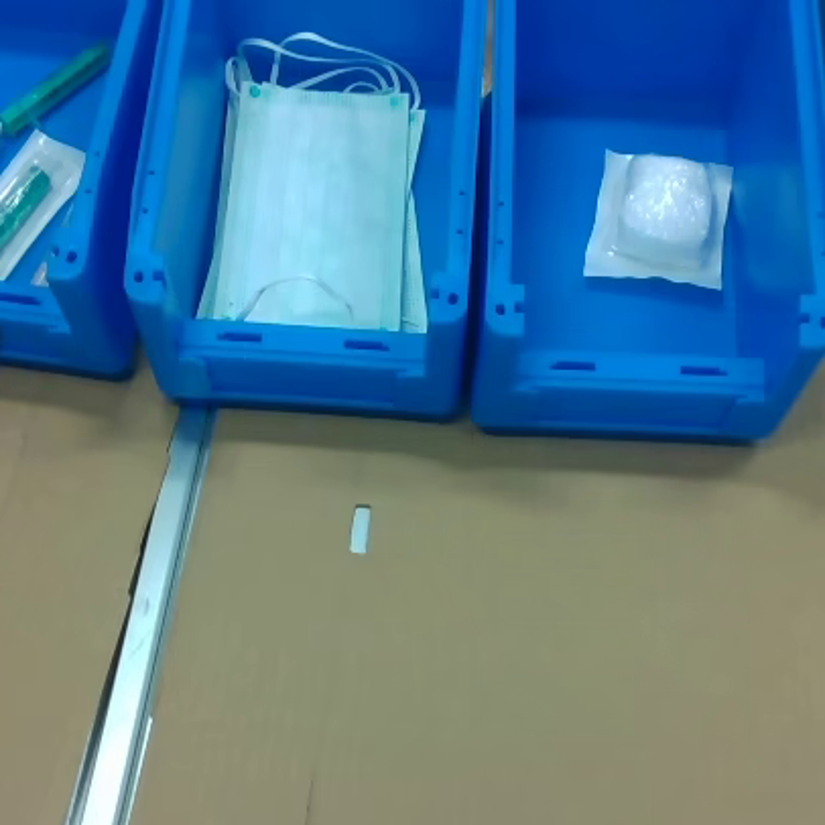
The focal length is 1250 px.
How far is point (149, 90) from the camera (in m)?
0.580
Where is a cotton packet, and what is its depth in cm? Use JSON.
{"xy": [665, 204], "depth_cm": 65.3}
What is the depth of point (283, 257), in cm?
65.4
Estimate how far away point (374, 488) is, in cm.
61.3
